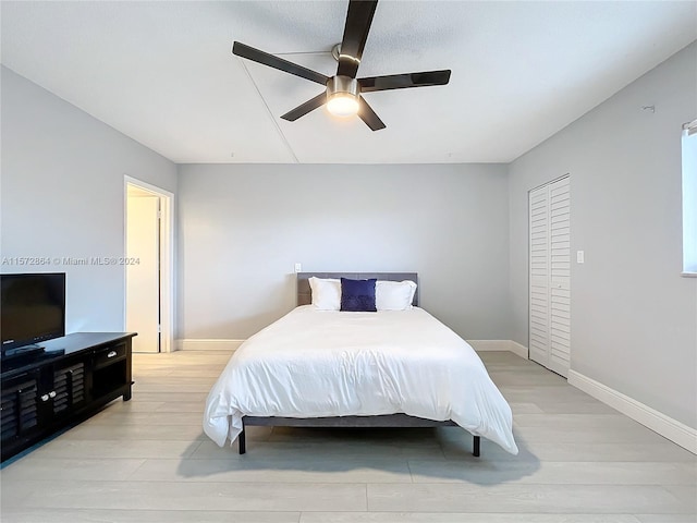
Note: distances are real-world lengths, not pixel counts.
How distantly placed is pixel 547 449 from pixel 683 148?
6.74 feet

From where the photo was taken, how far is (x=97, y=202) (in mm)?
3246

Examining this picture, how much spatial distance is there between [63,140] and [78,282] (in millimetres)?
1177

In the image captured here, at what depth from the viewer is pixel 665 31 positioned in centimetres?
201

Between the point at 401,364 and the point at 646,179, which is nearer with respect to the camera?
the point at 401,364

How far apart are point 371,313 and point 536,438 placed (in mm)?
1805

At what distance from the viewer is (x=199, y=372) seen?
3732 millimetres

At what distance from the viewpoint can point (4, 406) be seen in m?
2.01

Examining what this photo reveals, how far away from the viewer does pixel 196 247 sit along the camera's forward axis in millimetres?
4672

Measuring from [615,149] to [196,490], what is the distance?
366cm

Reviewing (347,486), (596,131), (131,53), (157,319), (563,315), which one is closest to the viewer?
(347,486)

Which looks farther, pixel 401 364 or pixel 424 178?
pixel 424 178

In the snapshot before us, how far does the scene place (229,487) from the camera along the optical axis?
1824 millimetres

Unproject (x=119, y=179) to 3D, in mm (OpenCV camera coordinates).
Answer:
(-2296, -824, 3549)

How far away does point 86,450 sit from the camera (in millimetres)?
2201

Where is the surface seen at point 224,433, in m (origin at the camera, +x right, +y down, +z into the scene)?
(-0.71, 0.98, 2.02)

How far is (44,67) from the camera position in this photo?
2373 millimetres

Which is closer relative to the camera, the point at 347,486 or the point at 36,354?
the point at 347,486

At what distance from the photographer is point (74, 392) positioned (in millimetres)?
2480

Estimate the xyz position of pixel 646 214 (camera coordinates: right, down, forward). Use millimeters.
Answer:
(2097, -333, 2494)

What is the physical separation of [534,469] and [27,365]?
9.87 ft

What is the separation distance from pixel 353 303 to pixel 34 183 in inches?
114

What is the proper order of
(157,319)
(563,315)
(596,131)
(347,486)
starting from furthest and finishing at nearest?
(157,319) → (563,315) → (596,131) → (347,486)
